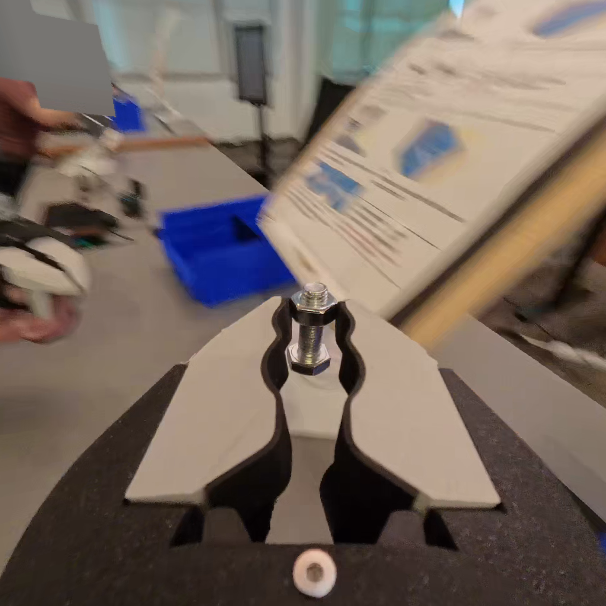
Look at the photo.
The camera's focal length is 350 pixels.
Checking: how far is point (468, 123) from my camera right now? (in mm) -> 297 mm.
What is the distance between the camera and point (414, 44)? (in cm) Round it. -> 43 cm.
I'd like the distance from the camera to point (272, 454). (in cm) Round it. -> 7 cm.
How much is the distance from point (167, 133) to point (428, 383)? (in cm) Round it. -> 221 cm.
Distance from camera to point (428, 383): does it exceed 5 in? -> No.
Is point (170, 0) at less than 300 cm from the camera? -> No.
